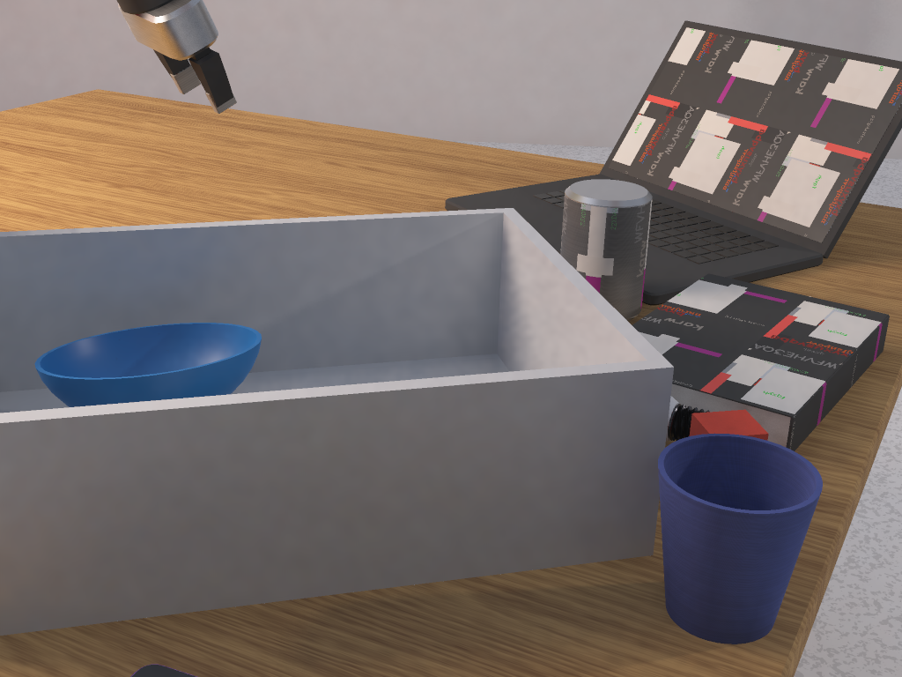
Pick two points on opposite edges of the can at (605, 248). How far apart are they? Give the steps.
Physical size ≈ 7.2 cm
Endpoints: (561, 244), (646, 252)
Size in the image = √((646 - 561)² + (252 - 244)²) = 85 px
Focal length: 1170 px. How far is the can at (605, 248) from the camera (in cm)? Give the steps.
Depth = focal length · physical size / size in the image = 1170 · 7.2 / 85 = 99.1 cm
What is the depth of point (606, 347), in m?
0.70
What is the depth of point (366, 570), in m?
0.63
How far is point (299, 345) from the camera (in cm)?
88.6
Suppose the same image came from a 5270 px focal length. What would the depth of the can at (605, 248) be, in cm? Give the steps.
Depth = focal length · physical size / size in the image = 5270 · 7.2 / 85 = 446.4 cm
